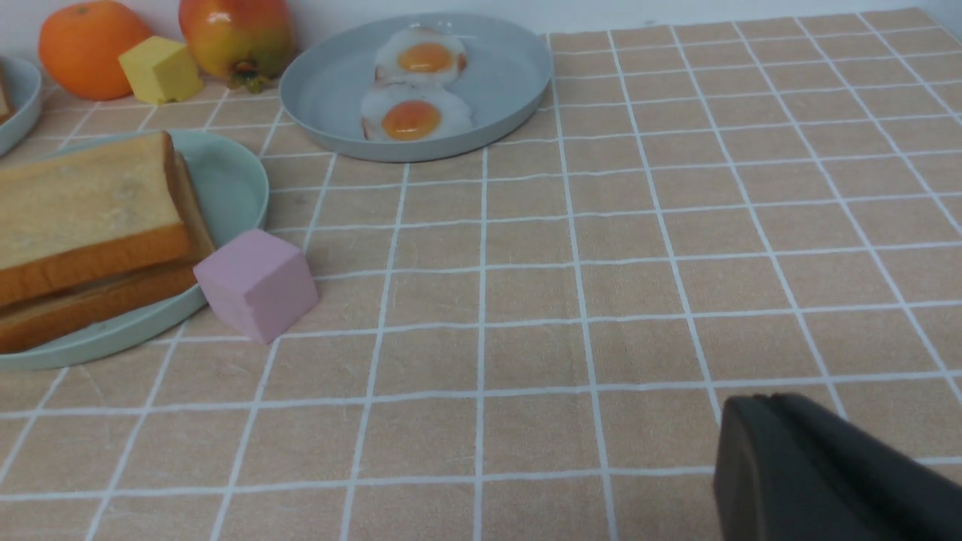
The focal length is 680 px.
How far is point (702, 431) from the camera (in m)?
0.270
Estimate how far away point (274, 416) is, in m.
0.289
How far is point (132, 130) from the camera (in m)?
0.480
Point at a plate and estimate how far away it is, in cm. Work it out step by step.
Location: (502, 83)
Edges: (283, 105), (552, 70)
Span in the image = √((552 − 283)² + (105 − 70)²) = 271 px
Physical span ≈ 18.4 cm
Distance from the camera = focal length × physical span / span in the image = 680 × 18.4 / 271 = 46.2 cm
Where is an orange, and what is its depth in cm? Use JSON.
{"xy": [92, 31], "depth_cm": 48.4}
